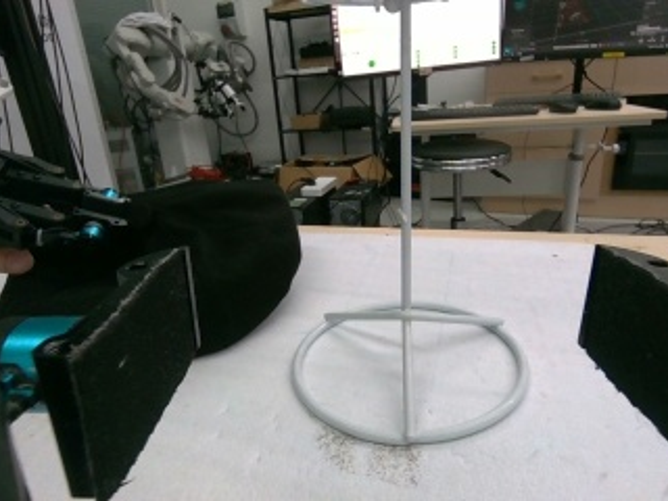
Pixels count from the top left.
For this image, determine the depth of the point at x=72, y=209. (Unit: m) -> 0.335 m.
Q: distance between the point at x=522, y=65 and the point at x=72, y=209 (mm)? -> 2426 mm.
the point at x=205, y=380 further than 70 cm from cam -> No.
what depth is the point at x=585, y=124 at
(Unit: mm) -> 1350 mm.
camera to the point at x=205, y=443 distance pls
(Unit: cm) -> 22.5 cm.
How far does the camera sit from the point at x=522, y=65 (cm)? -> 227.1 cm.
